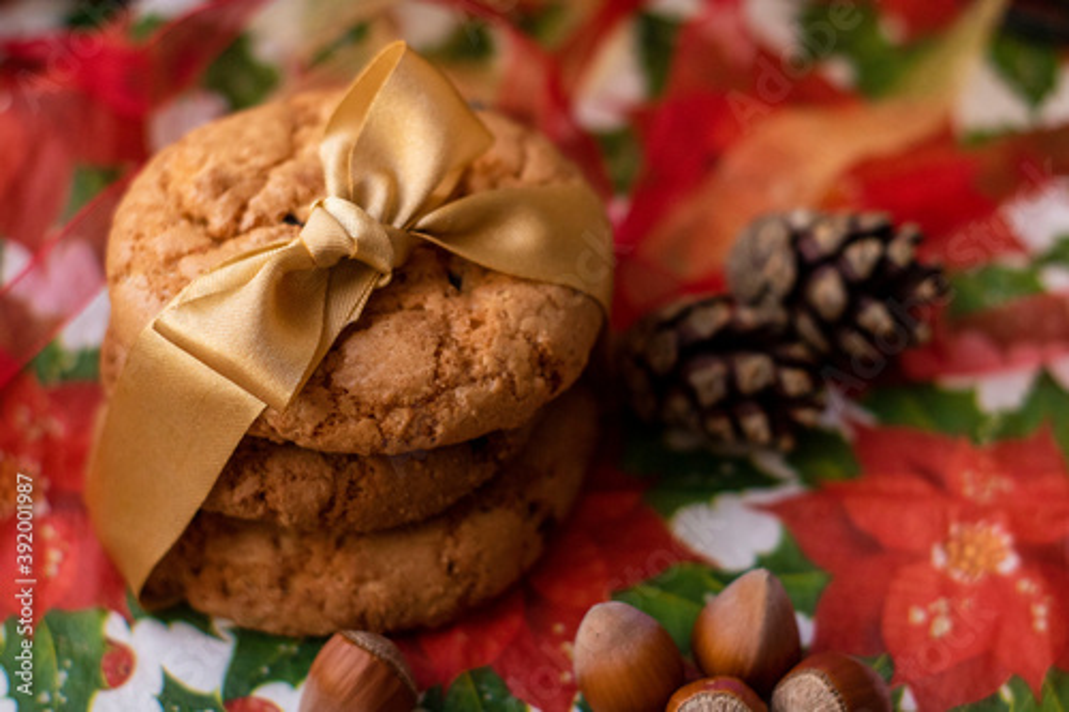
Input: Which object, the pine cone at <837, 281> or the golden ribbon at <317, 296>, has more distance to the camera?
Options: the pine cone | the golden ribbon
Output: the pine cone
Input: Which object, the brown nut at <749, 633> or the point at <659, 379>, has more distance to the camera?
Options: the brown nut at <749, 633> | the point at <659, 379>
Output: the point at <659, 379>
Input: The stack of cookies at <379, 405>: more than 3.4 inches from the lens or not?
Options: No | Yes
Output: Yes
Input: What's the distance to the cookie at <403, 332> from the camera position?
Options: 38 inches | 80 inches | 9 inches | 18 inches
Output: 9 inches
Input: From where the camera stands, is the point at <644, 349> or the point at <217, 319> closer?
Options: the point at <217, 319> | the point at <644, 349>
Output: the point at <217, 319>
